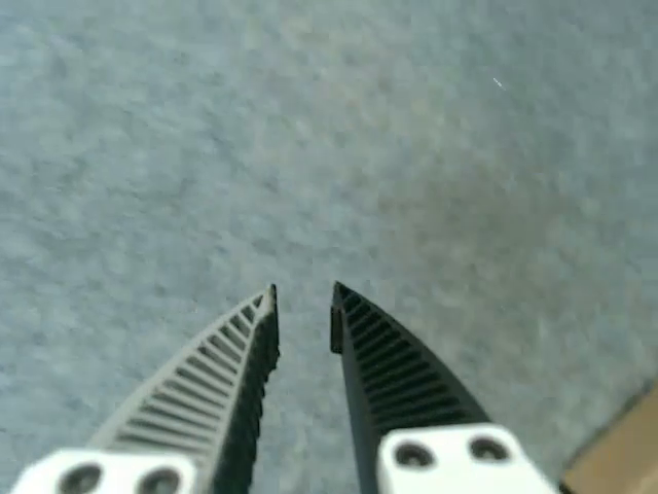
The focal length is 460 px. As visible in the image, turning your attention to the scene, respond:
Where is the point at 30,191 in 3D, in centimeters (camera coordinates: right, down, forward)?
(-14.9, -2.9, 23.2)

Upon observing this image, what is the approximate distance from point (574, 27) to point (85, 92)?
24.1cm

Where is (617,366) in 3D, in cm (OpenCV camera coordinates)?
(15.9, 6.4, 25.6)

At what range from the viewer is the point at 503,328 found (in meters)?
0.249

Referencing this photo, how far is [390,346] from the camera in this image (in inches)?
4.05

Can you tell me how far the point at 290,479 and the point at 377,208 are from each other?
0.155 meters

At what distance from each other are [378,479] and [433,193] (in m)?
0.181

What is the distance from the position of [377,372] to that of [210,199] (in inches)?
6.48

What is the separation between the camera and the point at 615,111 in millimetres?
234

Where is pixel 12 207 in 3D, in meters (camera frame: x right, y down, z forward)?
(-0.158, -0.022, 0.233)

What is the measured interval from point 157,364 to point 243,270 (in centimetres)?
6.7

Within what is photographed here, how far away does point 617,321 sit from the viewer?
0.825 feet

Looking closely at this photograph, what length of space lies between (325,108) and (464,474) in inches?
7.51

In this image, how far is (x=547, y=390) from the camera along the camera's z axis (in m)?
0.257

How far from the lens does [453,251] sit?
241mm

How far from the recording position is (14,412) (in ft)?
0.802

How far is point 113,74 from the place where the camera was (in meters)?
0.227

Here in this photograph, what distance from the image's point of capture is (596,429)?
26.2cm
